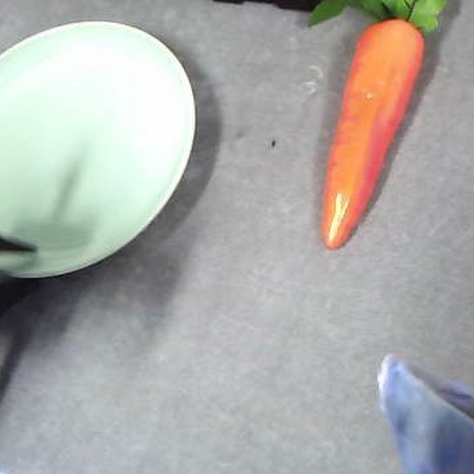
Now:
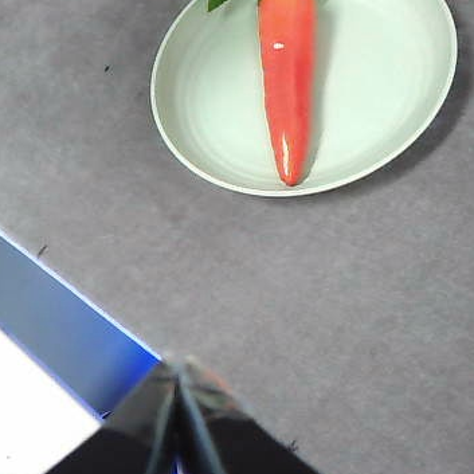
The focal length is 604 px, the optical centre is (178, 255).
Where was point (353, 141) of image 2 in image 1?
[128, 205]
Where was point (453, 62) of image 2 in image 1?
[191, 116]
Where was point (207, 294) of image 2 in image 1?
[19, 387]
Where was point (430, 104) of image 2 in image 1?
[181, 157]
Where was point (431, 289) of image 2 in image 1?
[217, 330]
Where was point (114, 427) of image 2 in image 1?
on the gripper
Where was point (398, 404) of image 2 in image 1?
[206, 452]
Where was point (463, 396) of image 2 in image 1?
[261, 428]
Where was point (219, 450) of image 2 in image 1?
on the gripper
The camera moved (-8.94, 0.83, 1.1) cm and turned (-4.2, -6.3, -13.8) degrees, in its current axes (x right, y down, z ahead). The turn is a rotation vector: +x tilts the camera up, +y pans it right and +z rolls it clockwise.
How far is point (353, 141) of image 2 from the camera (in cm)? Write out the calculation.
In image 1: (128, 205)
Lens distortion: small
With the camera's turn undone = (128, 205) rotated by (4.2, 6.3, 13.8) degrees = (213, 158)
Parallax in x = 213 − 353 = -140 px
Pixels from centre = 213 − 178 = 35 px
Depth = (focal length × move right − pixels from centre × move ahead) ÷ parallax = (604 × (-8.94) − 35 × 1.1) ÷ (-140) = (-5399.76 − 38.5) ÷ (-140) = -5438.26 ÷ (-140) = 38.8 cm
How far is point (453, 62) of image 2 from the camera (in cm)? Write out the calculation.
In image 1: (191, 116)
Lens distortion: small
With the camera's turn undone = (191, 116) rotated by (4.2, 6.3, 13.8) degrees = (298, 82)
Parallax in x = 298 − 453 = -155 px
Pixels from centre = 298 − 178 = 120 px
Depth = (focal length × move right − pixels from centre × move ahead) ÷ parallax = (604 × (-8.94) − 120 × 1.1) ÷ (-155) = (-5399.76 − 132) ÷ (-155) = -5531.76 ÷ (-155) = 35.7 cm
